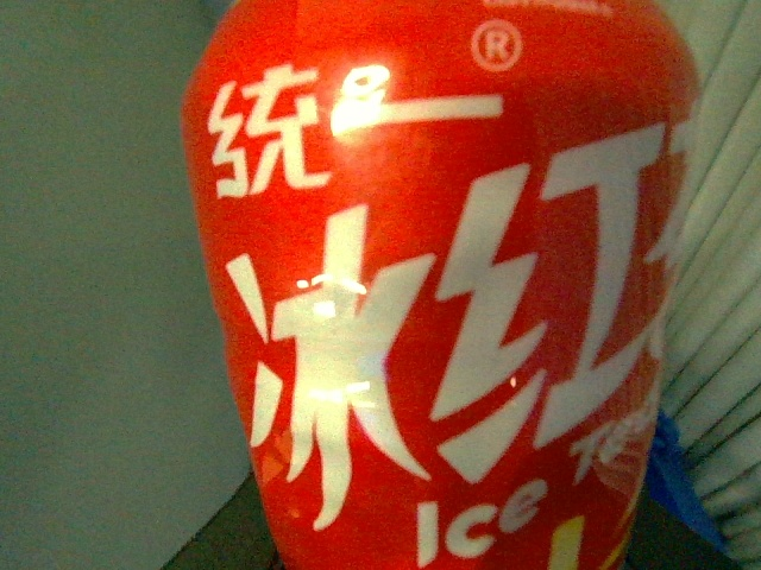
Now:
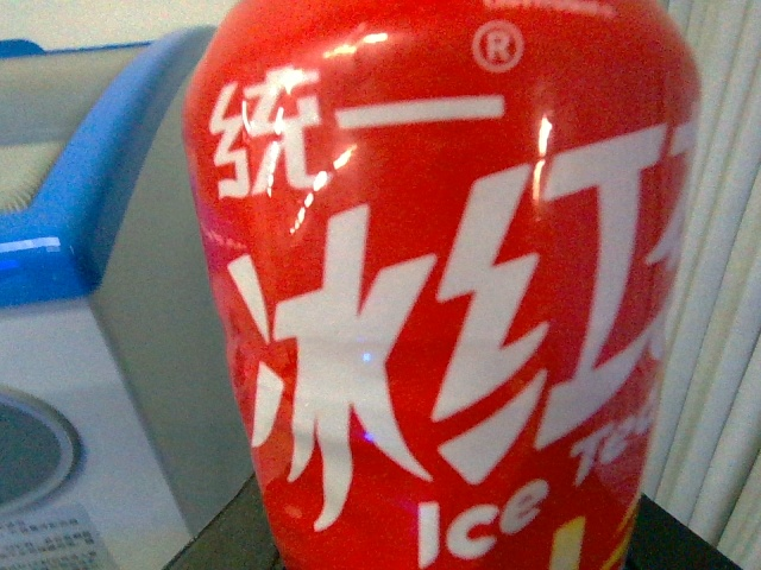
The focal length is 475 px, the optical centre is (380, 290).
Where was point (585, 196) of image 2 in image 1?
moved
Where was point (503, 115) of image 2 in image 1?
moved
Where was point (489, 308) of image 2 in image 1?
moved
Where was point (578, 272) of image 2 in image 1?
moved
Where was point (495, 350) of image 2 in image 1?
moved
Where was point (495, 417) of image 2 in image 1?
moved
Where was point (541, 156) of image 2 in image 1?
moved
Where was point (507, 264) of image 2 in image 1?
moved
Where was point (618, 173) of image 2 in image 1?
moved
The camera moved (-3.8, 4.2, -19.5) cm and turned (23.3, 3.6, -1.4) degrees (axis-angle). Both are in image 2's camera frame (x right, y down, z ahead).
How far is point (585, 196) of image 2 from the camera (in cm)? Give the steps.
In image 1: it moved, so can't triangulate
Estimated depth ≈ 5.2 cm
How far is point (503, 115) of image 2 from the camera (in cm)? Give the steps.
In image 1: it moved, so can't triangulate
Estimated depth ≈ 4.9 cm
